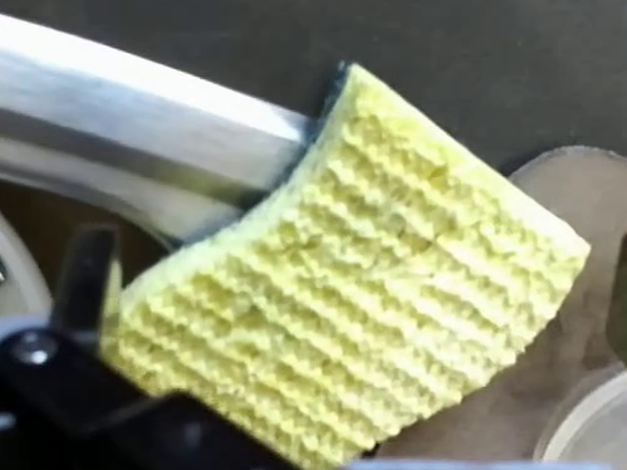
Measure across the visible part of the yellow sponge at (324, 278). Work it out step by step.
True size ≈ 6.5 cm
Edges: (254, 207), (450, 406)
Size in the image = √((450 − 254)² + (406 − 207)²) = 279 px
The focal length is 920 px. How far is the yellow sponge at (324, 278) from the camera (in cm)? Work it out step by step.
Depth = focal length × true size / size in the image = 920 × 6.5 / 279 = 21.4 cm
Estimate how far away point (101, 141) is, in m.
0.207
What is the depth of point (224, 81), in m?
0.209
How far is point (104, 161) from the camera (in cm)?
21.0
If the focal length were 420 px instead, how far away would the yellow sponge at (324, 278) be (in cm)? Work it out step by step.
Depth = focal length × true size / size in the image = 420 × 6.5 / 279 = 9.8 cm
